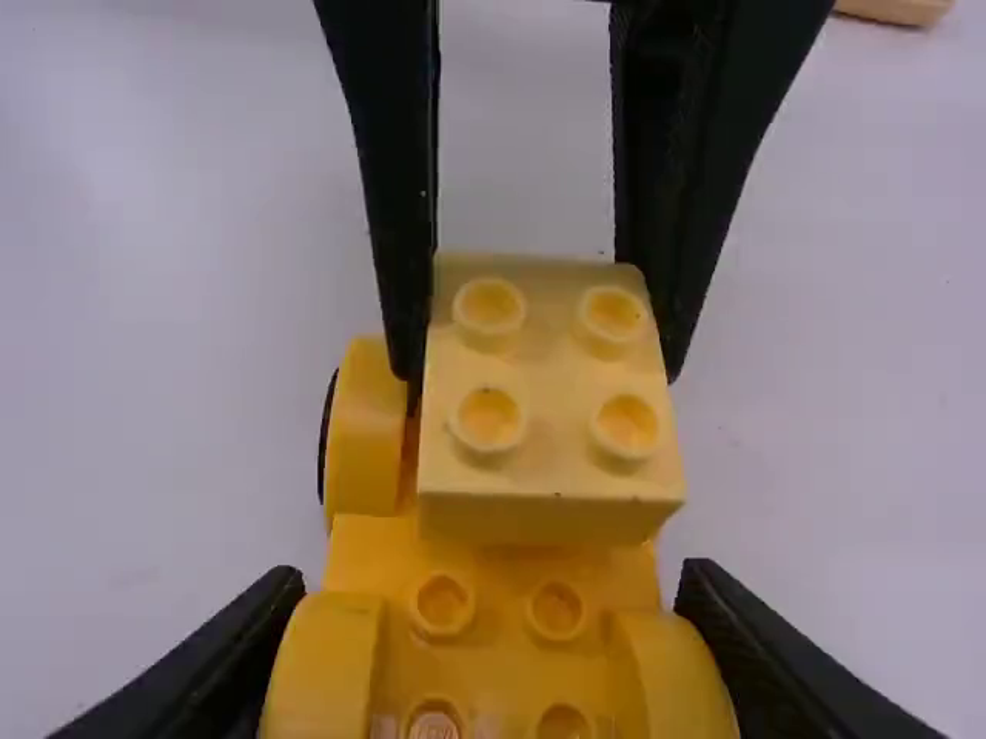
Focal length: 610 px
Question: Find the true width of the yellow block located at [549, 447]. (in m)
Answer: I'd put it at 0.032 meters.

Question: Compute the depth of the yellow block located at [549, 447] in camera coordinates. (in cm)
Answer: Estimated at 7.4 centimeters.

